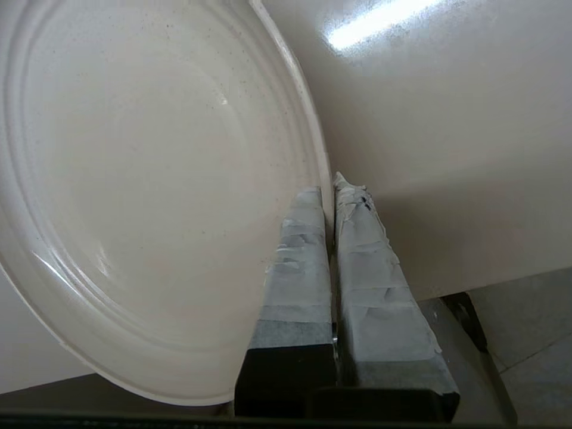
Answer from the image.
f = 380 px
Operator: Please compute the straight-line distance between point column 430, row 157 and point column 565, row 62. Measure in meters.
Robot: I get 0.062 m.
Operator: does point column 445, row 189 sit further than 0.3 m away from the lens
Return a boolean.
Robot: false
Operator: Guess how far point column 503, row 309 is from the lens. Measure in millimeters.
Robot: Looks like 1085 mm.
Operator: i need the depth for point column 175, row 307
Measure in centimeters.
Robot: The camera is 20.0 cm from point column 175, row 307.
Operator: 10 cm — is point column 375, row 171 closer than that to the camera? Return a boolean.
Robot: false
